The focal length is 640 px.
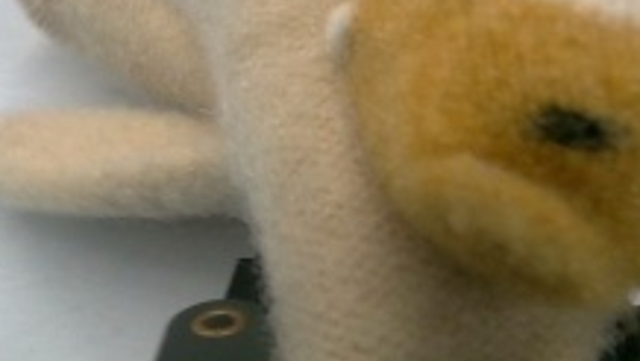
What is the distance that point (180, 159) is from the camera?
0.308ft

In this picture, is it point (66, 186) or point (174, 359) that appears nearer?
point (174, 359)

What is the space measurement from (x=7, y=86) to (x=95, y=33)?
38mm

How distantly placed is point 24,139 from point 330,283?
0.060 metres

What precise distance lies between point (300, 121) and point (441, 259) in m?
0.023

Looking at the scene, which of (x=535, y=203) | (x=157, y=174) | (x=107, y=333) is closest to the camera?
(x=535, y=203)

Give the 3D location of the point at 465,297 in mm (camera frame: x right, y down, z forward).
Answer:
(15, 12, 63)

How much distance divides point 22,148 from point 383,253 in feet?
0.209

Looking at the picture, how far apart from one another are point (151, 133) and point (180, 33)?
0.017m

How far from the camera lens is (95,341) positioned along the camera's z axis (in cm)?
11.5

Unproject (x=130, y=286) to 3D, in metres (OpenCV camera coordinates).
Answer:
(-0.034, 0.020, 0.118)

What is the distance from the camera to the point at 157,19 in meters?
0.104

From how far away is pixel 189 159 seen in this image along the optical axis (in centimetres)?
9.4

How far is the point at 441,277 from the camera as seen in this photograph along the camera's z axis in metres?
0.064

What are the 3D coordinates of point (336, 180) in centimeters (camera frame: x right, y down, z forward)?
(0.2, 0.0, 7.0)

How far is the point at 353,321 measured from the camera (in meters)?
0.066

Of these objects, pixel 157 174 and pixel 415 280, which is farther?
pixel 157 174

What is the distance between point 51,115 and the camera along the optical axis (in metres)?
0.106

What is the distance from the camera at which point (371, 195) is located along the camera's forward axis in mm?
68

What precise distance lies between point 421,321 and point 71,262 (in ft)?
0.259

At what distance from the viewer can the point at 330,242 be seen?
0.069 m

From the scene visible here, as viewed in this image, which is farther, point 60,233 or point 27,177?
point 60,233

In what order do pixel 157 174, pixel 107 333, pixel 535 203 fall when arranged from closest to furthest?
pixel 535 203, pixel 157 174, pixel 107 333
